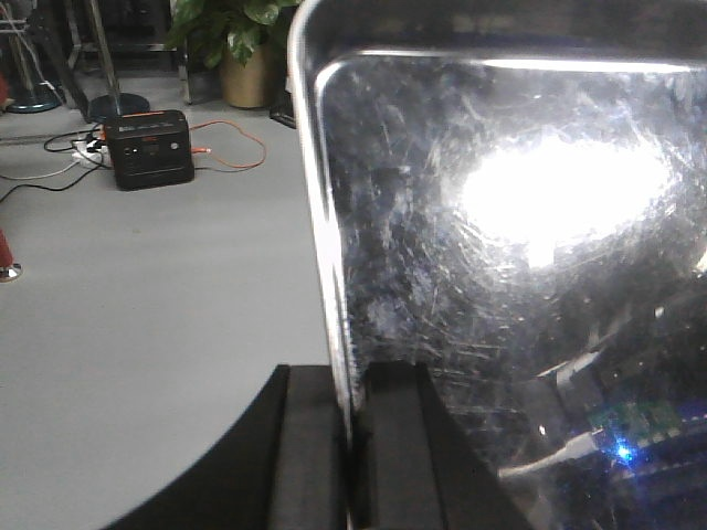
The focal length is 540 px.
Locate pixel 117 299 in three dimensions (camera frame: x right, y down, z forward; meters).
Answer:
(-0.711, 0.192, 1.761)

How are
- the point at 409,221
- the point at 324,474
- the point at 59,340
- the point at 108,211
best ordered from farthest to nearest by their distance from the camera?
the point at 108,211 → the point at 59,340 → the point at 409,221 → the point at 324,474

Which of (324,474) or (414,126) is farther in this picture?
(414,126)

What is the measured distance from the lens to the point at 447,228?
16.4 centimetres

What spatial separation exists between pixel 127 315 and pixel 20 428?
0.447m

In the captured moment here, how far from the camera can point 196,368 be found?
1.451 metres

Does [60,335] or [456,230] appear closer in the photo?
[456,230]

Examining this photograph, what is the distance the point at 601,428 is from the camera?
17.6 cm

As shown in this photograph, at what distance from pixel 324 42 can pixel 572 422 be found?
0.460 feet

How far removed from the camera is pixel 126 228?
2.165m

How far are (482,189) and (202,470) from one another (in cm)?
12.0

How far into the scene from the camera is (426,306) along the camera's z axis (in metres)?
0.160

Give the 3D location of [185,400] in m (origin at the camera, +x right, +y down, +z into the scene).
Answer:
(-0.335, 0.349, 1.193)

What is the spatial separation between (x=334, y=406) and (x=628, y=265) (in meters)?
0.128

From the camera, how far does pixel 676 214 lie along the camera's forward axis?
0.193 metres

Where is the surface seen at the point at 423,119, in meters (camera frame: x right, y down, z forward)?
(0.026, -0.037, 0.167)

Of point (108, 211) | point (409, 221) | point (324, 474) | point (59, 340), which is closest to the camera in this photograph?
point (324, 474)

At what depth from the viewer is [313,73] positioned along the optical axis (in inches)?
6.08

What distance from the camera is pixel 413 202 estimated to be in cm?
16.2

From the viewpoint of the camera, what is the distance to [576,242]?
0.575 ft

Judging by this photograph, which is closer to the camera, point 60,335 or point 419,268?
point 419,268

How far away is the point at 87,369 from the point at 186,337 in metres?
0.273

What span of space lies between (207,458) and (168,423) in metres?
1.061
